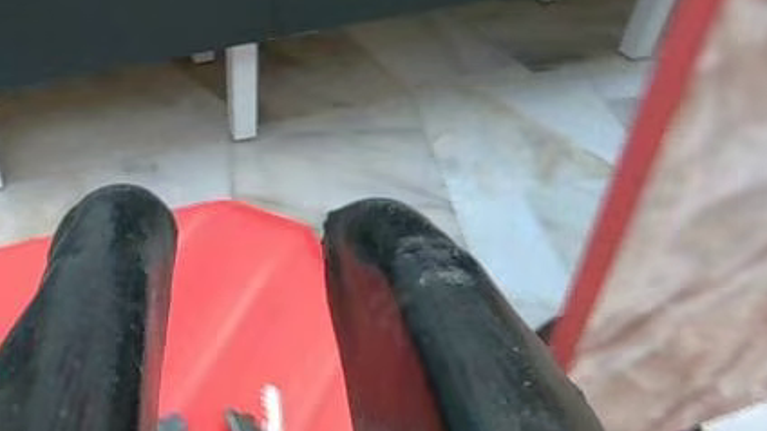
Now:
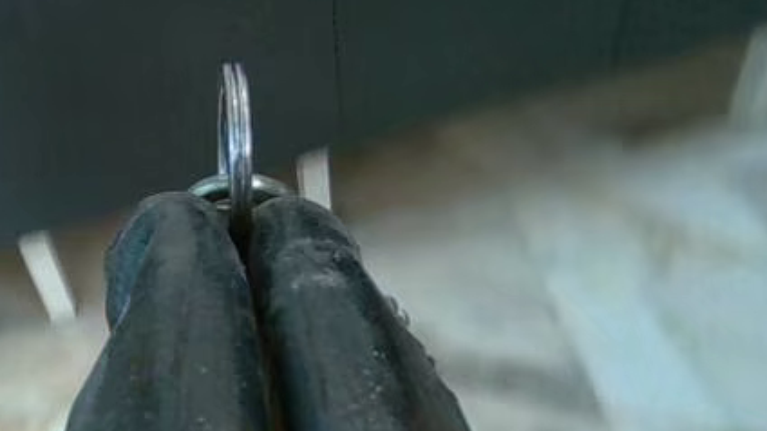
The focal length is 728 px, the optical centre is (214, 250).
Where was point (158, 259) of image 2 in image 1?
on the gripper
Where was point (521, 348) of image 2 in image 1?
hidden
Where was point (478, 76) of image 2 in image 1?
out of view
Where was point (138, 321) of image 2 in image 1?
on the gripper
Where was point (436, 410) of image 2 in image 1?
on the gripper
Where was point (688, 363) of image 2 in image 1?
[559, 255]
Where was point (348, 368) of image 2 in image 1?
on the gripper
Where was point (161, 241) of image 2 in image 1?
on the gripper
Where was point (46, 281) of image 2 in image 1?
out of view
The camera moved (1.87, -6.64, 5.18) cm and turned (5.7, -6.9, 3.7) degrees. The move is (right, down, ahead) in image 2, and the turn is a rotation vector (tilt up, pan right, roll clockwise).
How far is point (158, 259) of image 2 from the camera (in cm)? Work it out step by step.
In image 1: it moves with the camera, so can't triangulate
Depth by eye ≈ 7.3 cm
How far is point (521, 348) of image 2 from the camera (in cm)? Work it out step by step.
In image 1: hidden, so can't triangulate
Depth by eye ≈ 89.3 cm
